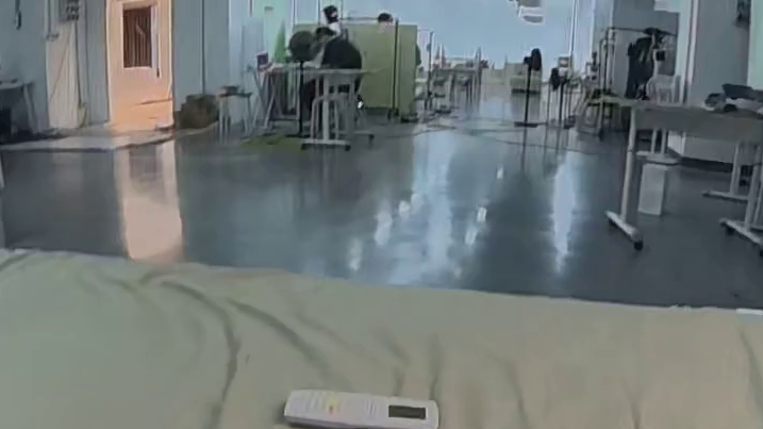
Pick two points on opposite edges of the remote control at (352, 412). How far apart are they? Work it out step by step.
Real size: about 15.8 cm
Opposite edges: (285, 406), (437, 421)
Apparent size = sqrt((437 - 285)^2 + (421 - 406)^2) = 153 px
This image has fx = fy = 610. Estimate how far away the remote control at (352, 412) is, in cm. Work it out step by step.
Depth = focal length * real size / apparent size = 610 * 15.8 / 153 = 63.0 cm
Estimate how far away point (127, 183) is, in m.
4.187
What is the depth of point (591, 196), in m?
3.979
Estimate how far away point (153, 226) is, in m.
3.179
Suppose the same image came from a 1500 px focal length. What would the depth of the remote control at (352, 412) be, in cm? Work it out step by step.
Depth = focal length * real size / apparent size = 1500 * 15.8 / 153 = 154.9 cm
